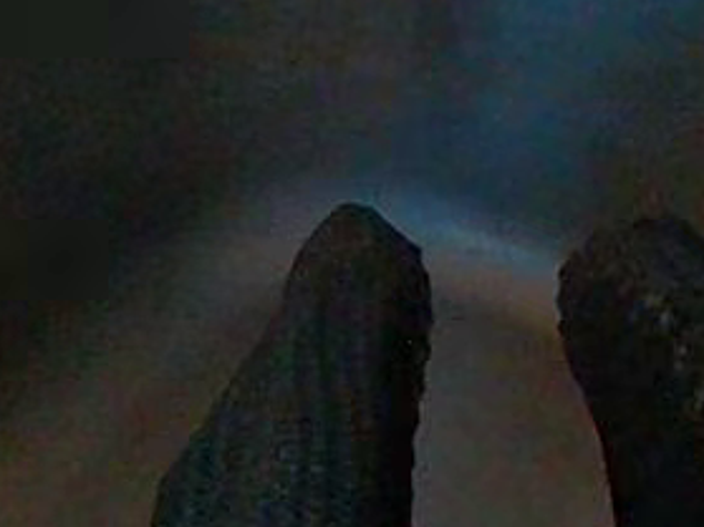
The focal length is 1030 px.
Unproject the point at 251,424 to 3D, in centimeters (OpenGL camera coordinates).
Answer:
(-0.7, -1.1, -7.1)

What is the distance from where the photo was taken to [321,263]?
0.091 metres

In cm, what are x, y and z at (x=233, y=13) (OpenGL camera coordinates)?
(-3.7, 7.8, -31.3)

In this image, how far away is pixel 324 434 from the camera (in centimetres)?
7.0

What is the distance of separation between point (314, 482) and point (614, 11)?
0.271m

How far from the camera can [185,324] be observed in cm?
35.8

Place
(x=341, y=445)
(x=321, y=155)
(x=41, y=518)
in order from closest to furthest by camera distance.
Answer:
(x=341, y=445), (x=41, y=518), (x=321, y=155)

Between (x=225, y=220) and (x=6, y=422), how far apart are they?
0.097 m

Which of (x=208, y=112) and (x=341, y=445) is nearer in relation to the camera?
(x=341, y=445)

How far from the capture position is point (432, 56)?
0.333 metres

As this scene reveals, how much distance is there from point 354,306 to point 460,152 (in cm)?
27.4

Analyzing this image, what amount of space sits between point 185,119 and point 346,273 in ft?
0.808

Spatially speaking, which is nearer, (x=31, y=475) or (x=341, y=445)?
(x=341, y=445)

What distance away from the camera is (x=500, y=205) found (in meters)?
0.360

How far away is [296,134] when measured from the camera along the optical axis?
348mm

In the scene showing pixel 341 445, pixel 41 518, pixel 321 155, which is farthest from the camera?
pixel 321 155

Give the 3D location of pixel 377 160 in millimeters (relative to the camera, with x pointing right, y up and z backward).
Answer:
(9, 37, -360)

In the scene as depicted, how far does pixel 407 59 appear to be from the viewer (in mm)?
334

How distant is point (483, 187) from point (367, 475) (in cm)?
29.6

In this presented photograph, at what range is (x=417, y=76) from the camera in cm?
33.8

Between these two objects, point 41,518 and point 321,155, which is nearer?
point 41,518

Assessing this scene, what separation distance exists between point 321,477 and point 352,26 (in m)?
0.275

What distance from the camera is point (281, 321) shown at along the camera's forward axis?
0.273 feet
